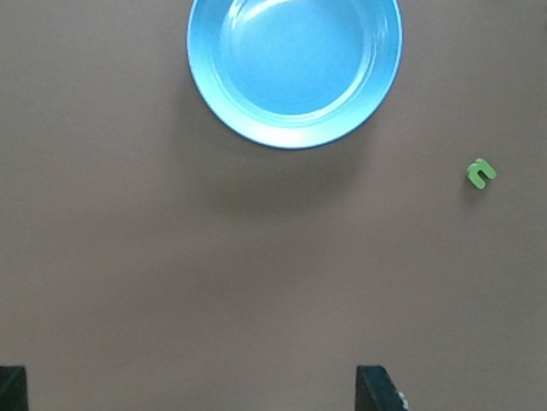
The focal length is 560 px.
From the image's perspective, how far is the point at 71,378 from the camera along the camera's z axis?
1.937 ft

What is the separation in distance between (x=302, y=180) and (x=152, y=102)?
0.17 metres

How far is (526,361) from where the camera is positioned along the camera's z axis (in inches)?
25.04

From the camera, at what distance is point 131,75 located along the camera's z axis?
0.52m

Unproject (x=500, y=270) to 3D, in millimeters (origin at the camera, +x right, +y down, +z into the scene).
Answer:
(236, 67, 607)

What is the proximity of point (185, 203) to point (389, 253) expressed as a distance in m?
0.22

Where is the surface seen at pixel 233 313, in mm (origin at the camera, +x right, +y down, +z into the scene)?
(-43, 113, 589)

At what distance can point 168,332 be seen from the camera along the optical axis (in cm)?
58.8

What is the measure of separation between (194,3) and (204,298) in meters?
0.29

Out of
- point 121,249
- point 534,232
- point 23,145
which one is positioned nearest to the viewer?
point 23,145

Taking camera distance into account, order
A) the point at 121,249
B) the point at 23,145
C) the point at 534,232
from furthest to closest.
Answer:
the point at 534,232 → the point at 121,249 → the point at 23,145

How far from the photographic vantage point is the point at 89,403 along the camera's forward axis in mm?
599

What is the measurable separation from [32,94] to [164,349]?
0.29m

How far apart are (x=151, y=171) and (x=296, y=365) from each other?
0.26 metres

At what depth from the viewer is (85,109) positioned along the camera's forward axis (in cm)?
52.2

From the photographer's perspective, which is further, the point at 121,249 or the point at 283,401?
the point at 283,401

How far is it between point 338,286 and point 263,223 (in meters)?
0.10

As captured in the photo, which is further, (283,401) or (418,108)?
(283,401)

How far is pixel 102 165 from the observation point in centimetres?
53.7

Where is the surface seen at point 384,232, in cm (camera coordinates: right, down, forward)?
(11.2, 2.6, 58.3)

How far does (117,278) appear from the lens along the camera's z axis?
22.34 inches

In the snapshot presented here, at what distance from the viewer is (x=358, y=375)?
0.15 metres
